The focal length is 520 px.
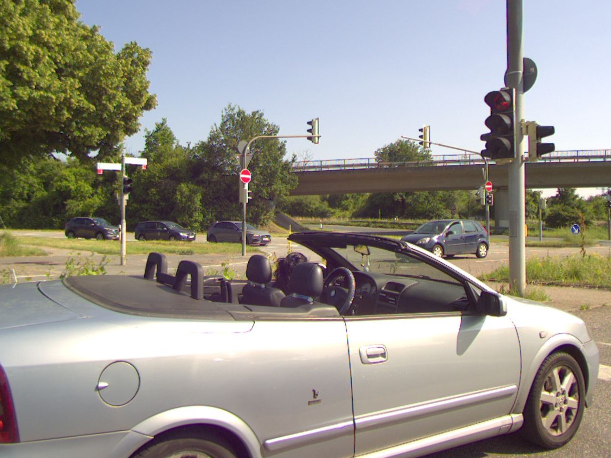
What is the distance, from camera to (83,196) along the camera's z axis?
2062 inches

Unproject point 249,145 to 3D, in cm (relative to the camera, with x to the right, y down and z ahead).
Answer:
(-530, -756, 4844)

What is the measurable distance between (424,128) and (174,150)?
27925 mm

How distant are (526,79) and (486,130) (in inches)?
43.1

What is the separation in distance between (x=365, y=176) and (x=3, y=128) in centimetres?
4227

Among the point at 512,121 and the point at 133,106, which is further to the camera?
the point at 133,106

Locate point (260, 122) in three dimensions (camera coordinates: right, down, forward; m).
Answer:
(-4.42, -9.88, 49.82)

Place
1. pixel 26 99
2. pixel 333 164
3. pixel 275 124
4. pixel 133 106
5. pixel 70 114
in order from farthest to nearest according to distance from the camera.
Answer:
pixel 333 164 > pixel 275 124 > pixel 133 106 > pixel 70 114 > pixel 26 99

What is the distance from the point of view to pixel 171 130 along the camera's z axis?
5392 centimetres

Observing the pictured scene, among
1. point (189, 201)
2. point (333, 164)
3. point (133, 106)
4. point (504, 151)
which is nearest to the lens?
point (504, 151)

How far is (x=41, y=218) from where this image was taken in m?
52.6

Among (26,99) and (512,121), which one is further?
(26,99)

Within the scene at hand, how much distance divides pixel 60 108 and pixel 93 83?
1893mm

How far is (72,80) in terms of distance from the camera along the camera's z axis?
17148mm

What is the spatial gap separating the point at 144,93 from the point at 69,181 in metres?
34.5

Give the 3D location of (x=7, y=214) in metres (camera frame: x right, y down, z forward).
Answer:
(-32.53, -1.46, 54.55)

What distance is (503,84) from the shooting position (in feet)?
29.0

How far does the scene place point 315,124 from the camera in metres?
25.6

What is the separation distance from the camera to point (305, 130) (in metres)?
25.0

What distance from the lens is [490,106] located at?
350 inches

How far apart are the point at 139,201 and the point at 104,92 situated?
31191 mm

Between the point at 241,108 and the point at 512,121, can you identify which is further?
the point at 241,108

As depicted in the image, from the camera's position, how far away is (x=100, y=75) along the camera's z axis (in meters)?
18.9
